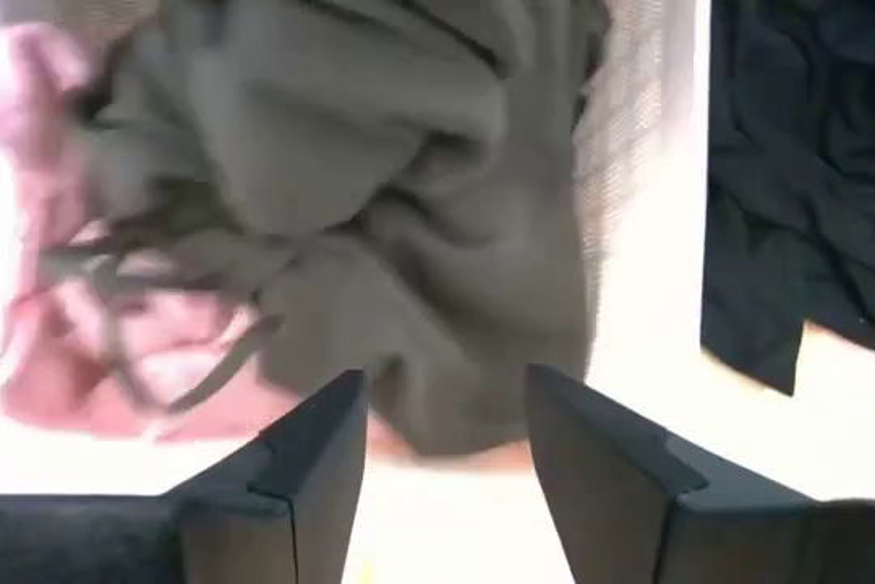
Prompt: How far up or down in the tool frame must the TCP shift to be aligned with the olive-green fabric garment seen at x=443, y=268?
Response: 0.9 inches down

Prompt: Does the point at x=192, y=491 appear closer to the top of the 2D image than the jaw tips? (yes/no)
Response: no

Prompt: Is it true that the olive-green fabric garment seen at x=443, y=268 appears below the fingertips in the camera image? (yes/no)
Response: no

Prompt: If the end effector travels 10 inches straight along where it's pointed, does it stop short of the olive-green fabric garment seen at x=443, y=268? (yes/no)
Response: no

